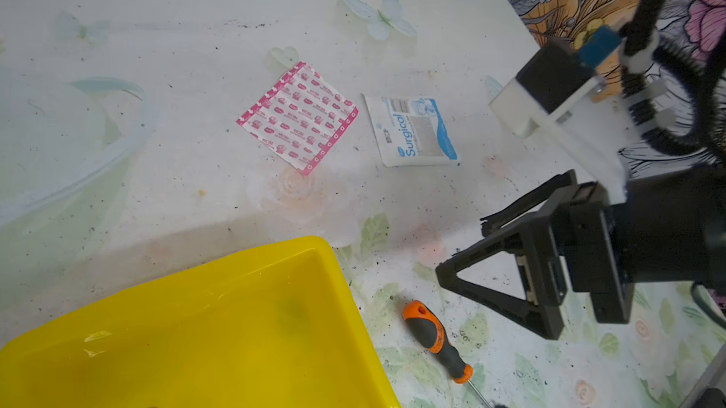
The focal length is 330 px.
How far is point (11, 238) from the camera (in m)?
0.228
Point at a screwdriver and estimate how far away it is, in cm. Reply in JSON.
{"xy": [422, 321], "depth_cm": 28.5}
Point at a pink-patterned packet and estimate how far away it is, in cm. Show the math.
Location: (301, 116)
Edges: (269, 90), (333, 145)
Apparent size = √((333 - 269)² + (145 - 90)²) = 84 px
Actual size ≈ 8.6 cm
Distance from the camera = focal length · actual size / apparent size = 330 · 8.6 / 84 = 33.8 cm
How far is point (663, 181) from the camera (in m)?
0.174
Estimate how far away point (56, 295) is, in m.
0.225
